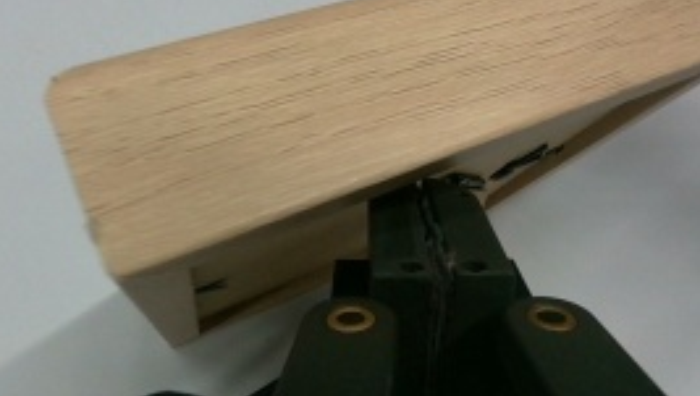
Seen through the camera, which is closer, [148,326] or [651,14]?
[651,14]

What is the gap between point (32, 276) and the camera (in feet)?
0.620

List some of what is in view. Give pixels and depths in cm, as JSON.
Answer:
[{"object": "block", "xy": [399, 79], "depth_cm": 8.1}]

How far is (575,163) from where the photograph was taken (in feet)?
0.761

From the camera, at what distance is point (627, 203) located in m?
0.220

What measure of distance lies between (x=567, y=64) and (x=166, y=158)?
6.2 cm

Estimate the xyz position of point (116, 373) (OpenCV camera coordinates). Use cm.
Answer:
(-6.9, 5.2, 16.9)

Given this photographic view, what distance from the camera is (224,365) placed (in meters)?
0.172

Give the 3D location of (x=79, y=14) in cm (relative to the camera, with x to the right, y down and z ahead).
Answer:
(-13.1, -8.9, 28.2)

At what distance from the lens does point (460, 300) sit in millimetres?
72

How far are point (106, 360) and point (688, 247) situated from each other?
0.205m

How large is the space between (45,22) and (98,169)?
0.831 feet

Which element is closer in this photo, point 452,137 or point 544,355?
point 544,355

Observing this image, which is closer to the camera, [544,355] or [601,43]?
[544,355]

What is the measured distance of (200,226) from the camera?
0.222ft

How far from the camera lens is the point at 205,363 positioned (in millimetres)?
173

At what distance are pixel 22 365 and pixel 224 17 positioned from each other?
18.5 centimetres

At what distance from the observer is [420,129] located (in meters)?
0.080
